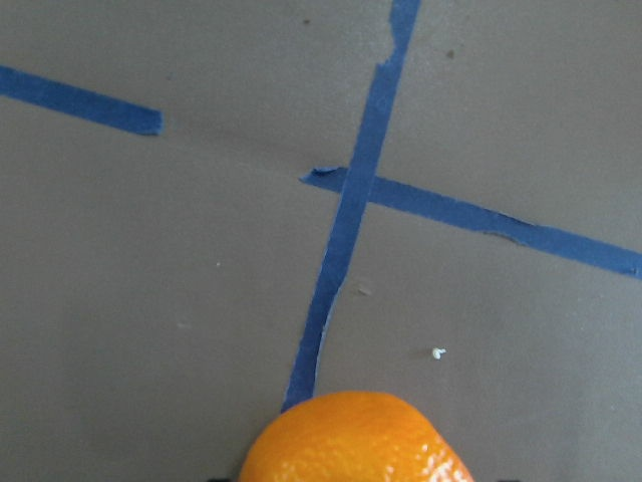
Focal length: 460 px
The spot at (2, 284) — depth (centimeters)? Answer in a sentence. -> The range from the camera to the spot at (2, 284) is 15.3 centimeters.
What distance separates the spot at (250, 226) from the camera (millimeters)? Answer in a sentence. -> In camera coordinates, the spot at (250, 226) has a depth of 163 millimeters.
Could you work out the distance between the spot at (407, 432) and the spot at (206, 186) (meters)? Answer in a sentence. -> The distance of the spot at (407, 432) from the spot at (206, 186) is about 0.103 meters.
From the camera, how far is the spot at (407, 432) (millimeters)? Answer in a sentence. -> The spot at (407, 432) sits 133 millimeters from the camera.
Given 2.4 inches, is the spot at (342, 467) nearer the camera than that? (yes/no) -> No
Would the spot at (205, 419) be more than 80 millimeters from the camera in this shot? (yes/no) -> Yes
